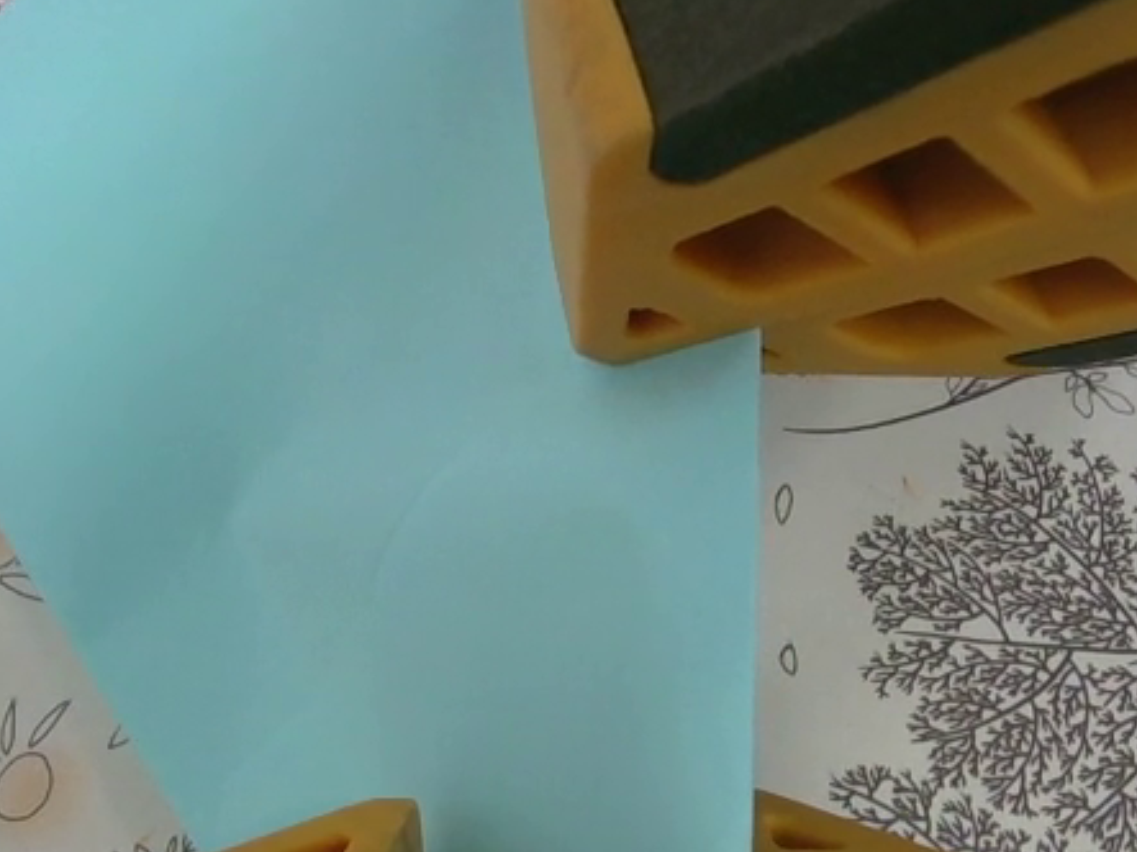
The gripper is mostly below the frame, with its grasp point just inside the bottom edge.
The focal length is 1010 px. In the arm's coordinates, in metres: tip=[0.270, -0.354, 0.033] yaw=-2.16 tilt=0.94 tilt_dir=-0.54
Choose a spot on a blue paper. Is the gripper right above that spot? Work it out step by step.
Blue paper: pixel (204, 268)
Where the gripper would land: (558, 843)
Error right in the image ≈ -0.044 m
Error up in the image ≈ 0.072 m
Image right, in the arm's axes = (cos(yaw), sin(yaw)) = (cos(-2.16), sin(-2.16)) = (-0.556, -0.831)
Image up, in the arm's axes = (-sin(yaw), cos(yaw)) = (0.831, -0.556)
Move = error right * image right + error up * image up = -0.044 * (-0.556, -0.831) + 0.072 * (0.831, -0.556) = (0.084, -0.003) m
Target = tip + move = (0.270, -0.354) + (0.084, -0.003) = (0.354, -0.357) m
Distance to move = sqrt(0.084^2 + (-0.003)^2) = 0.084 m
Lined up (within 0.02 m)? 0.084 >= 0.02, so no
